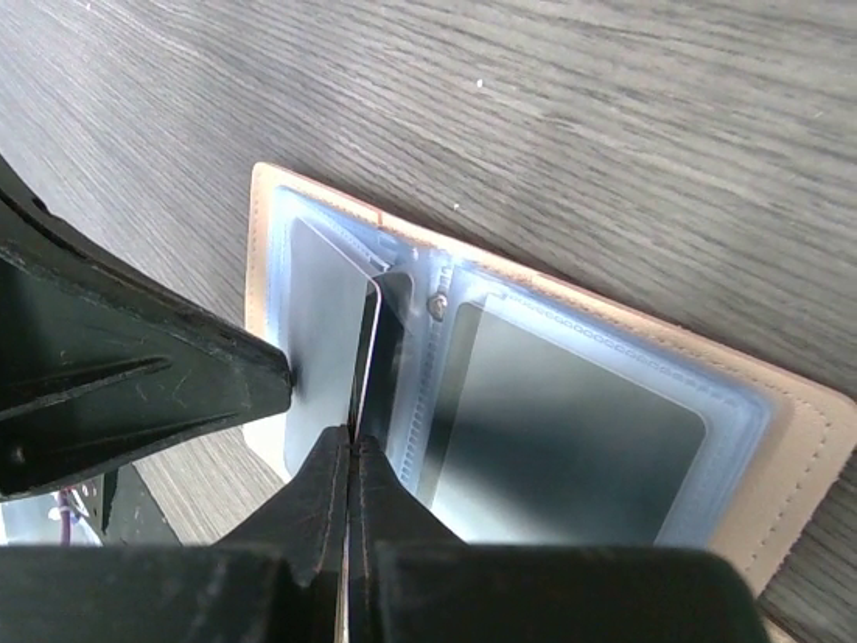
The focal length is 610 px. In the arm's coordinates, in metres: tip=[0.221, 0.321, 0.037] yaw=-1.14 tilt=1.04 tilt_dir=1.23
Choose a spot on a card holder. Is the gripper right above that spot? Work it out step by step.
Card holder: pixel (761, 439)
Going straight down, the gripper lands at: (412, 429)
Gap right in the picture ~ 0.082 m
Gap up in the picture ~ 0.020 m
Picture right, in the arm's axes = (cos(yaw), sin(yaw)) = (cos(-1.14), sin(-1.14)) = (0.418, -0.909)
Picture up, in the arm's axes = (-sin(yaw), cos(yaw)) = (0.909, 0.418)
Move = gap right * picture right + gap up * picture up = 0.082 * (0.418, -0.909) + 0.020 * (0.909, 0.418) = (0.052, -0.066) m
New position = tip + move = (0.221, 0.321) + (0.052, -0.066) = (0.273, 0.255) m
Length of the move = sqrt(0.052**2 + (-0.066)**2) = 0.084 m
Lined up (within 0.02 m)? 0.084 >= 0.02, so no
